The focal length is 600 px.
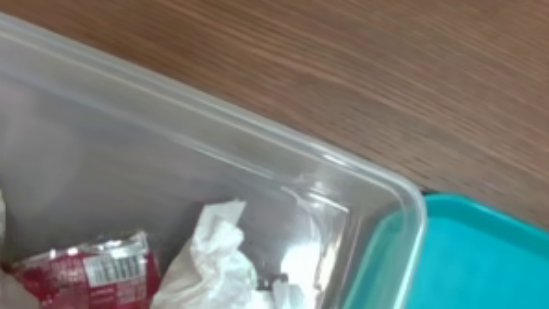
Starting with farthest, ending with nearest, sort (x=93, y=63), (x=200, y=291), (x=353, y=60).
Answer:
(x=353, y=60) → (x=200, y=291) → (x=93, y=63)

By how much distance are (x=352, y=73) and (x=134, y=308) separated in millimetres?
193

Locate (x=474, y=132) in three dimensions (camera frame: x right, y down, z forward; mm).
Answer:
(130, -14, 386)

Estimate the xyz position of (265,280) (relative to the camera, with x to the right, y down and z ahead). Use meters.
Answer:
(-0.005, 0.075, 0.353)

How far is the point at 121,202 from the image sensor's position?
1.168 ft

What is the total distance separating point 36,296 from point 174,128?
12.1 cm

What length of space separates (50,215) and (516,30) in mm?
315

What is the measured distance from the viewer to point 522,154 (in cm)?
38.7

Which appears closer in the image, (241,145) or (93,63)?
(93,63)

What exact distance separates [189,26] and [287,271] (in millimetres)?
160

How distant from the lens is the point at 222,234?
318 millimetres

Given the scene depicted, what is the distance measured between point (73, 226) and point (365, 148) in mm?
181

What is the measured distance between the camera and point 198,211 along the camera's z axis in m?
0.359

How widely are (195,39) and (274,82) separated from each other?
2.14 inches

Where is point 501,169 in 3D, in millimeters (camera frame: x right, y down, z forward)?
(149, 10, 384)

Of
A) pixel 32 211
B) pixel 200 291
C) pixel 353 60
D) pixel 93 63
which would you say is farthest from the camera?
pixel 353 60

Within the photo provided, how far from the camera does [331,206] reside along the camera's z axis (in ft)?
1.200

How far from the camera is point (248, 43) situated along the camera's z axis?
0.380 meters

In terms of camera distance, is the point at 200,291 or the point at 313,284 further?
the point at 313,284

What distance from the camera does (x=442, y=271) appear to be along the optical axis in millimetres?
371

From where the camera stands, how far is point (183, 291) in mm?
309

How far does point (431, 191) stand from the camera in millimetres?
379
